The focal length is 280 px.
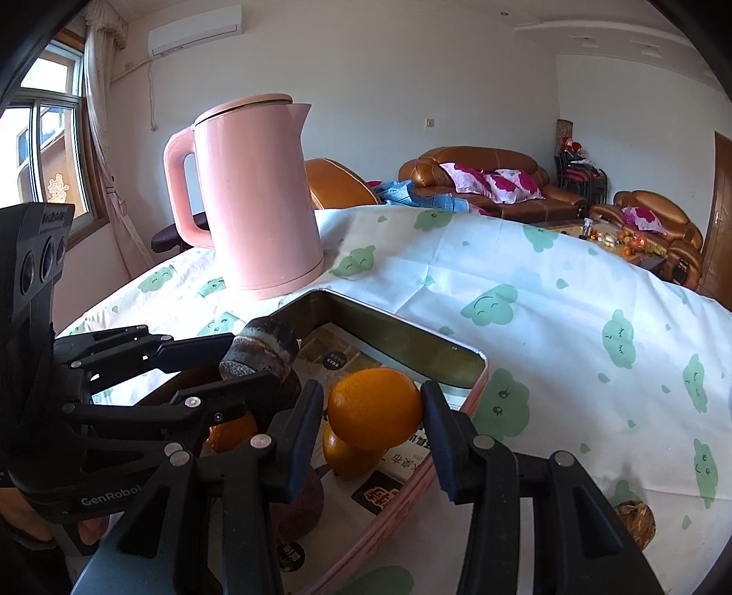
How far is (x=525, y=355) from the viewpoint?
0.204 meters

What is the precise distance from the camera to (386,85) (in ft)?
6.371

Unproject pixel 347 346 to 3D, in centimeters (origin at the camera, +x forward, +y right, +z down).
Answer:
(22.7, -1.8, 2.5)

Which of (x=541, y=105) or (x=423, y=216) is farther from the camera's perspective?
(x=541, y=105)

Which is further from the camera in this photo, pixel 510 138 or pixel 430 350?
pixel 510 138

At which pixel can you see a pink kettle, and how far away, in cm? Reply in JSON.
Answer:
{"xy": [261, 197], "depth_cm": 25.8}

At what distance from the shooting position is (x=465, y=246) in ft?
0.982

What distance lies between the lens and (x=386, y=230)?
34.8cm

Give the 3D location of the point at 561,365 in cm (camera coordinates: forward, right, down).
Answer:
(18.9, 15.7, 4.1)

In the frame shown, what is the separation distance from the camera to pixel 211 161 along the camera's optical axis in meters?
0.229

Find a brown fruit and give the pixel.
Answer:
[634, 520]

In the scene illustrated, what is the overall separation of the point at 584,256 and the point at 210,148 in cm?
41.3

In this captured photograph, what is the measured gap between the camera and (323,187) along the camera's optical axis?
1.164 meters

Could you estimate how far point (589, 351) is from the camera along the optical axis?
0.195 meters

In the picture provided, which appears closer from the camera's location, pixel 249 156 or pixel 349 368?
pixel 349 368

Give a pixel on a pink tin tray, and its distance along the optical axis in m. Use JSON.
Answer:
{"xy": [403, 337], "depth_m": 0.190}

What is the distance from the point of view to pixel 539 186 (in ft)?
8.483

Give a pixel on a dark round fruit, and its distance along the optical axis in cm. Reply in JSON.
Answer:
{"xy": [295, 508], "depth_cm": 9.8}

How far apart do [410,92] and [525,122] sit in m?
1.750

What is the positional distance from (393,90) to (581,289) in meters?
2.707

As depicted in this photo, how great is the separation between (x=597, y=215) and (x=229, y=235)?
3409 mm
